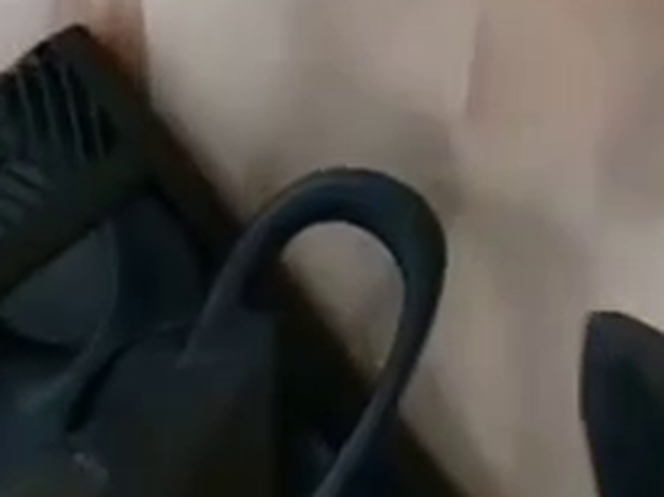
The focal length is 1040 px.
What's the depth of pixel 319,184 in this frame?
(1) 13.4 cm (2) 43.1 cm (3) 24.0 cm (4) 7.5 cm

(1) 13.4 cm

Can you estimate how far pixel 14,206 is from pixel 309,88?
(1) 4.3 cm (2) 2.6 cm

(1) 4.3 cm

In this picture, how far from the camera is pixel 14,206?
(1) 24.2 cm (2) 8.0 cm (3) 13.9 cm

(3) 13.9 cm

What's the z-distance of pixel 408,161 from the camera?
(1) 6.8 cm (2) 13.3 cm (3) 9.5 cm (4) 4.8 cm

(2) 13.3 cm

From pixel 412,120, how far is pixel 521,158?

1.4 cm

How far from the camera would you say pixel 521,158 is?
(1) 6.6 cm (2) 12.6 cm

(2) 12.6 cm

